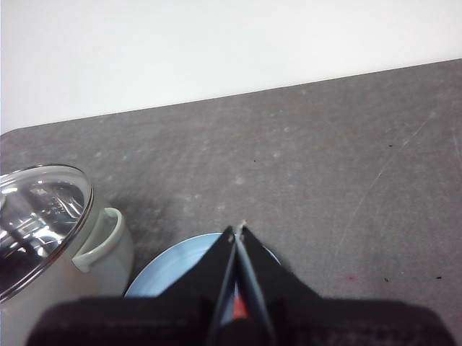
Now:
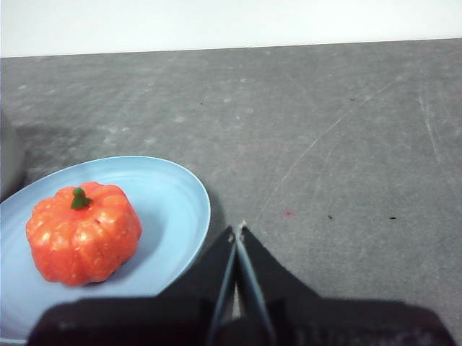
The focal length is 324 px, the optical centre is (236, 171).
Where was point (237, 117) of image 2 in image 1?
[289, 175]
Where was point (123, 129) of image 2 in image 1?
[196, 196]
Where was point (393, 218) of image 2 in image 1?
[439, 277]
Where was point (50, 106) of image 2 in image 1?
[129, 175]
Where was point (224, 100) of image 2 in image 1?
[274, 155]
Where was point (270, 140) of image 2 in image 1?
[323, 199]
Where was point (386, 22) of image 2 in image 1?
[414, 48]
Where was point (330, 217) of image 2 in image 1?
[386, 280]
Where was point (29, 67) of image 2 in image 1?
[96, 130]
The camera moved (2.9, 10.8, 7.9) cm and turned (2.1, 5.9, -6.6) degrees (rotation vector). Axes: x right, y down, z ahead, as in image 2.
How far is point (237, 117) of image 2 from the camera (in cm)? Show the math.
Match in image 1: (289, 175)
Lens distortion: small
Without the rotation = (289, 175) rotated by (-2.1, -5.9, 6.6) degrees = (254, 191)
Shift in y = 191 - 117 = 74 px
Pixels from centre = 191 - 171 = 20 px
Depth = (focal length * move down - pixels from centre * move ahead) / shift = (324 * 10.8 - 20 * 7.9) / 74 = (3499.2 - 158) / 74 = 3341.2 / 74 = 45.2 cm
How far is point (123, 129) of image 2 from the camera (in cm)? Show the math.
Match in image 1: (196, 196)
Lens distortion: small
Without the rotation = (196, 196) rotated by (-2.1, -5.9, 6.6) degrees = (158, 202)
Shift in y = 202 - 129 = 73 px
Pixels from centre = 202 - 171 = 31 px
Depth = (focal length * move down - pixels from centre * move ahead) / shift = (324 * 10.8 - 31 * 7.9) / 73 = (3499.2 - 244.9) / 73 = 3254.3 / 73 = 44.6 cm
